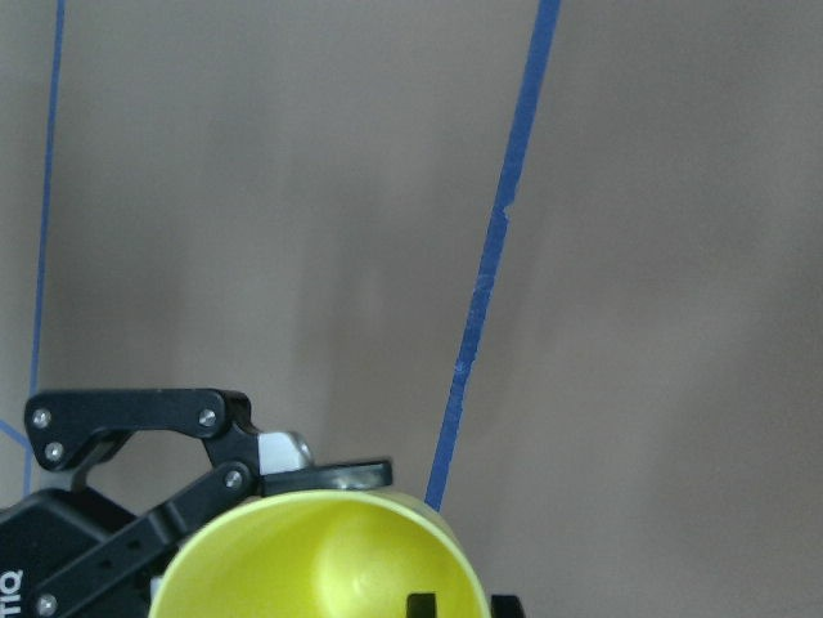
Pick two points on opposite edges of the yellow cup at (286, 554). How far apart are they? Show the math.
Real size ≈ 7.1 cm
Edge pixels: (178, 554), (463, 554)
Apparent size = 463 − 178 = 285 px
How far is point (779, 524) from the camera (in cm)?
23.5
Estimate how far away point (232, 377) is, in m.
0.39
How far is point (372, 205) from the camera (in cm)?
32.3
